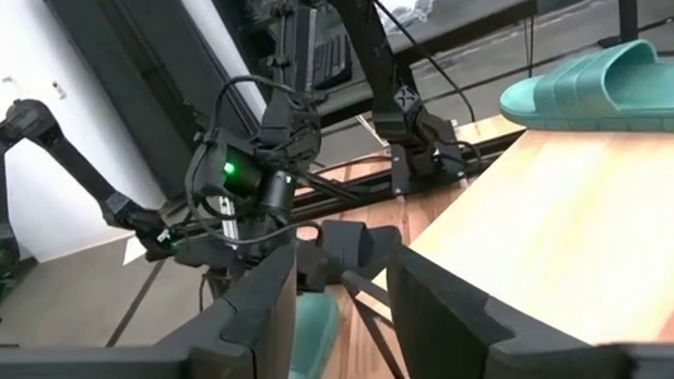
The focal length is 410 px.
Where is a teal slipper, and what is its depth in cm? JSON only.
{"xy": [616, 90], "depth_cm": 41.8}
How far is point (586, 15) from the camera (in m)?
2.997
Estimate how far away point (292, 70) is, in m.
0.481
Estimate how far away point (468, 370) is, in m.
0.064
